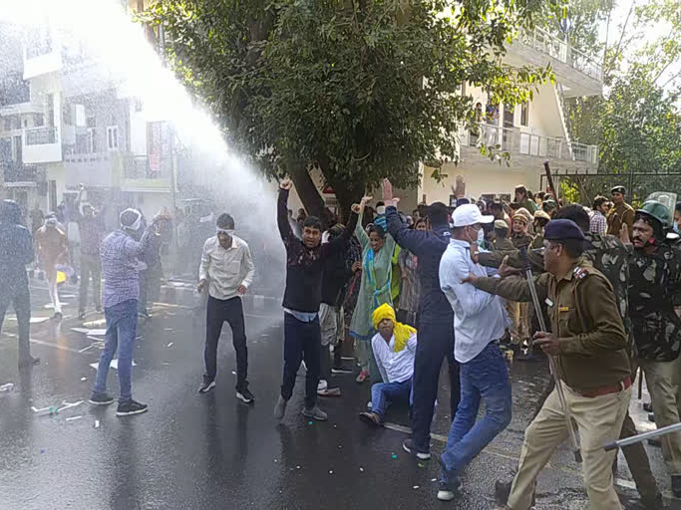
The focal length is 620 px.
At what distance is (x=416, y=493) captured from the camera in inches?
171

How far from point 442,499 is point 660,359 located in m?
1.82

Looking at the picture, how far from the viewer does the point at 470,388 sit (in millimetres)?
4233

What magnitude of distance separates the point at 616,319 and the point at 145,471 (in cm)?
348

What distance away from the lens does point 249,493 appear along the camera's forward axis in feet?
14.1

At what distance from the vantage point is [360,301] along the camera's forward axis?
6.56 m

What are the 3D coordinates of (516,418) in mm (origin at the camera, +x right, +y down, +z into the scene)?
(1664, 1547, 5860)

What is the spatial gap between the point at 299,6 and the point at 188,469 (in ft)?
18.4

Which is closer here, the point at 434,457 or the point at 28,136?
the point at 434,457

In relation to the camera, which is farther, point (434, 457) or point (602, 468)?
point (434, 457)

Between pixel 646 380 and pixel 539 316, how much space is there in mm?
1410

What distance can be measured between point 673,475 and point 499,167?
1725 centimetres

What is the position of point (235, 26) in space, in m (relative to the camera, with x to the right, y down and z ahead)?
(-1.61, -3.52, 9.52)

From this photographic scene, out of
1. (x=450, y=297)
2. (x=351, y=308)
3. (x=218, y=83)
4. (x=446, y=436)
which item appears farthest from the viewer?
(x=218, y=83)

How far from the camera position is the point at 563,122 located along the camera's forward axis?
24001mm

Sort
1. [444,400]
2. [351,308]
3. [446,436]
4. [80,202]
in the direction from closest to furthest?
[446,436] → [444,400] → [351,308] → [80,202]

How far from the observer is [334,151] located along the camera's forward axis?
901 centimetres

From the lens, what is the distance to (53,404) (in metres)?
6.06

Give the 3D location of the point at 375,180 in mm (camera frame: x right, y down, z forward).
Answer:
(536, -1142, 9535)

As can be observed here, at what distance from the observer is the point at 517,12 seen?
896cm

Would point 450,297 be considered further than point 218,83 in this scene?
No

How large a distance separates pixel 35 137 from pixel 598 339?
1291 cm

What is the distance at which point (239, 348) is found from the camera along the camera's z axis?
6.24 meters
